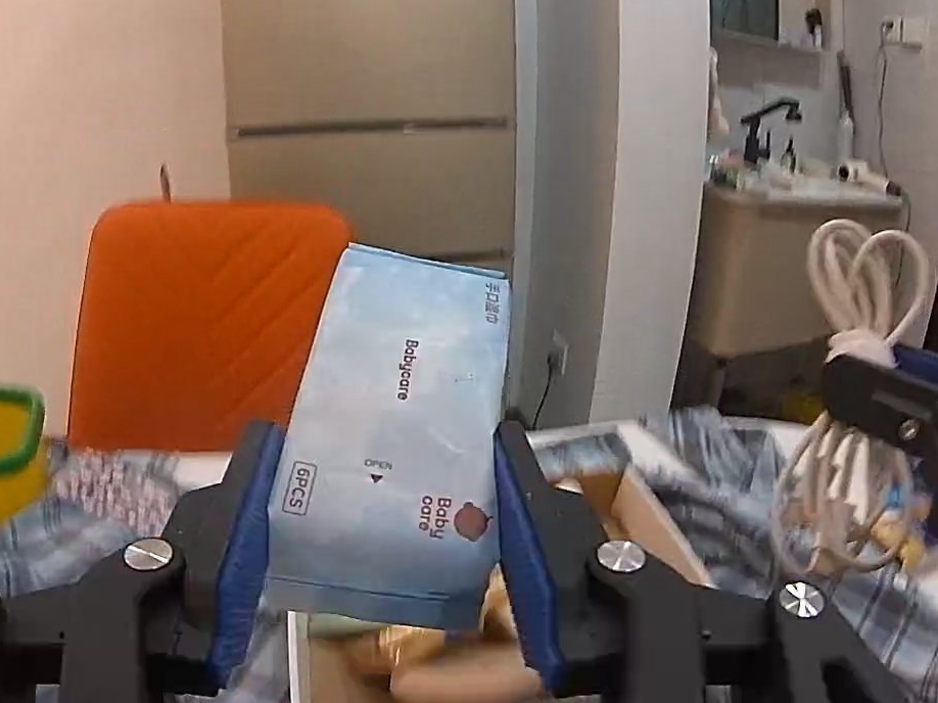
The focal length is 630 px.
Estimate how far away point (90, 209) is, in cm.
151.9
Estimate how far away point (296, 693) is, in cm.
25.0
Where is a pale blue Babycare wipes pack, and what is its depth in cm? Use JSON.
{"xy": [381, 498], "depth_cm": 10.3}
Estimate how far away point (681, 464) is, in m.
0.49
